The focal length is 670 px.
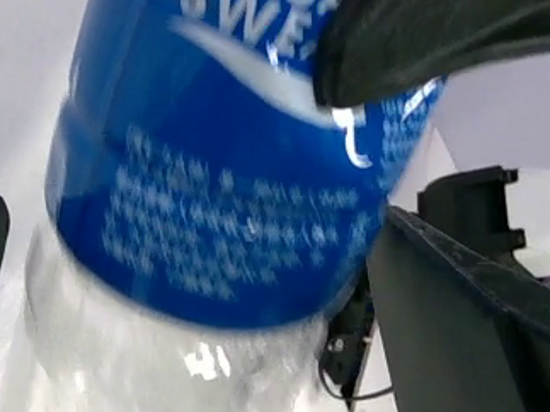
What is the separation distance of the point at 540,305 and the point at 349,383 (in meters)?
0.444

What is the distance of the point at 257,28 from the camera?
0.305 feet

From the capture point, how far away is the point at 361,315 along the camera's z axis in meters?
0.544

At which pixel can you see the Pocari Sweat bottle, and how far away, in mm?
(227, 118), 98 mm

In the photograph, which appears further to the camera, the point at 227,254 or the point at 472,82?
the point at 472,82

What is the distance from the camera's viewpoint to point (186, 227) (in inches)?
4.17

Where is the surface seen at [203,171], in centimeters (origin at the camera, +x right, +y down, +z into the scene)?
(-1.1, -0.5, 10.2)

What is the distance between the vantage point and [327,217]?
10.8cm

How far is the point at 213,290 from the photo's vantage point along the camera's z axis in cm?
11.1

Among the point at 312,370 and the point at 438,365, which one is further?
the point at 312,370

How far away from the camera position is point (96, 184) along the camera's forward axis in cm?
10.9

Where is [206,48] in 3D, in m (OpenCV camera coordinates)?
(-0.010, -0.023, 0.095)

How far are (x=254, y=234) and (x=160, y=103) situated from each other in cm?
2.5

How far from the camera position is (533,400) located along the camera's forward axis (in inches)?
3.13

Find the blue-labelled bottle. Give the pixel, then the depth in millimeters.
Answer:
(235, 152), 100 millimeters

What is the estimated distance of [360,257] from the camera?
0.121 meters

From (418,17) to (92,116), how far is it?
53mm

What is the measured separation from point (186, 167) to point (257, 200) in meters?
0.012

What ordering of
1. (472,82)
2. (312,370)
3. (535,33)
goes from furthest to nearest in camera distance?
(472,82) > (312,370) > (535,33)
